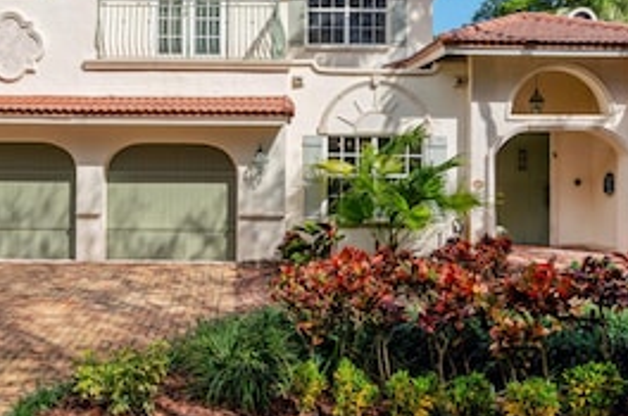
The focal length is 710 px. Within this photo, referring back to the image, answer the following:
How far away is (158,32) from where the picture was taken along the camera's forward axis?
50.7 ft

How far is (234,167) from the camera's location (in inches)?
591

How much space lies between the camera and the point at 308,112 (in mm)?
15335

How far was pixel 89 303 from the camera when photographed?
34.6 feet

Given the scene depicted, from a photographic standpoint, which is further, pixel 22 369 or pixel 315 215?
pixel 315 215

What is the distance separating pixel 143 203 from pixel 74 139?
6.59 feet

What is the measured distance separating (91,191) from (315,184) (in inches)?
188

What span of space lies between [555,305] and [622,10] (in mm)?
34037

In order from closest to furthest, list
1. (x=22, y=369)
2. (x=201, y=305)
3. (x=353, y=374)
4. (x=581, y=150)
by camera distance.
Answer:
(x=353, y=374) → (x=22, y=369) → (x=201, y=305) → (x=581, y=150)

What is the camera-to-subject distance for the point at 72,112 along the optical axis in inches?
534

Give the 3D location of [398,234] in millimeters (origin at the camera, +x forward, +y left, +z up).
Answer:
(14464, -1597, -477)

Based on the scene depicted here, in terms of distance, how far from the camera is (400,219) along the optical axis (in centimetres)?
1345

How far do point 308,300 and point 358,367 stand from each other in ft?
2.41

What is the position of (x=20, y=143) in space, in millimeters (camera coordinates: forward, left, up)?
(14481, 6356, 1397)

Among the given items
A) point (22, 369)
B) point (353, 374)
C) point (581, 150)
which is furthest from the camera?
point (581, 150)

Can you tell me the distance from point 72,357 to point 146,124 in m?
7.30

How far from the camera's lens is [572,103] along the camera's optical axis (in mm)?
17599

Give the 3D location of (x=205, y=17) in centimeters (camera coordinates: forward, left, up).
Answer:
(1563, 250, 435)

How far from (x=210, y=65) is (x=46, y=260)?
5.45 meters

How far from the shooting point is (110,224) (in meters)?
14.8

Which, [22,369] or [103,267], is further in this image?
[103,267]

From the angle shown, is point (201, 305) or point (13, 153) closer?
point (201, 305)

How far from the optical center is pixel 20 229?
14687 mm
